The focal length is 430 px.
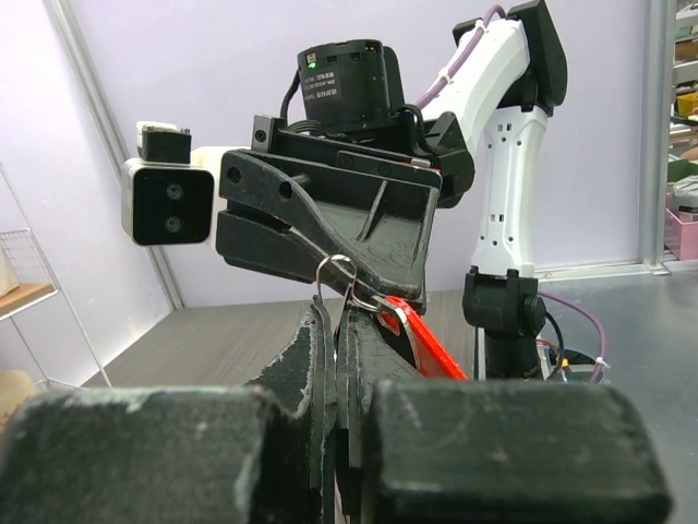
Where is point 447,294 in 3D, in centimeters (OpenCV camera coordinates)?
(18.3, 5.6, 80.6)

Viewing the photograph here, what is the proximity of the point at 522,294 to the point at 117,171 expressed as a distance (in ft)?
2.824

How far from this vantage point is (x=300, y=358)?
0.305 feet

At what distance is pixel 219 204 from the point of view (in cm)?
23.4

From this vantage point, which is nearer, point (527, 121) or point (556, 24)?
point (527, 121)

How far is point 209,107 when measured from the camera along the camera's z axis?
832 mm

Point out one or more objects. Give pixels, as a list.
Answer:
- thin silver keyring [335,271]

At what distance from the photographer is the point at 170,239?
0.225 m

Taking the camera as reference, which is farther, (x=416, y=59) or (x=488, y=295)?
(x=416, y=59)

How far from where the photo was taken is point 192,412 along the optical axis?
1.33 inches

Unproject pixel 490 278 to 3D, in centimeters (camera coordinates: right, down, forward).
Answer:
(16.1, 1.7, 49.1)

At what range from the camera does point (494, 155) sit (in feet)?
1.603

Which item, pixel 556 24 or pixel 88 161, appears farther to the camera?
pixel 88 161

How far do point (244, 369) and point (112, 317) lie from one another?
372mm

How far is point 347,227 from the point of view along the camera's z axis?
0.171 m

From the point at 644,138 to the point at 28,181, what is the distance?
103.7 centimetres

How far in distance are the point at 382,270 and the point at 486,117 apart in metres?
0.307

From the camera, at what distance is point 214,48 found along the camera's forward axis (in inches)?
30.90
